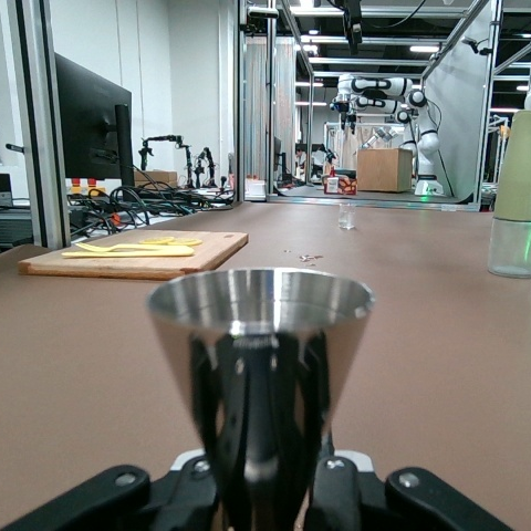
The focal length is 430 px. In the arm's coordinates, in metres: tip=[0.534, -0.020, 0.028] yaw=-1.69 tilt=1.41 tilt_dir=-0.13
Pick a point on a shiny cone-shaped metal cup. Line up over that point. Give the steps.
Shiny cone-shaped metal cup: pixel (261, 332)
Going straight down, the gripper lands at: (281, 525)
Error right in the image: about 0.002 m
Error up in the image: about -0.076 m (as if seen from straight overhead; perspective puts the point's pixel above the landing spot)
Image right, in the arm's axes = (cos(yaw), sin(yaw)) = (cos(-1.69), sin(-1.69)) = (-0.119, -0.993)
Image up, in the arm's axes = (-sin(yaw), cos(yaw)) = (0.993, -0.119)
Move = error right * image right + error up * image up = 0.002 * (-0.119, -0.993) + (-0.076) * (0.993, -0.119) = (-0.076, 0.007) m
Target = tip + move = (0.534, -0.020) + (-0.076, 0.007) = (0.458, -0.013) m
Length of the move = sqrt((-0.076)^2 + 0.007^2) = 0.076 m
Lined up already (within 0.02 m)? 0.076 >= 0.02, so no
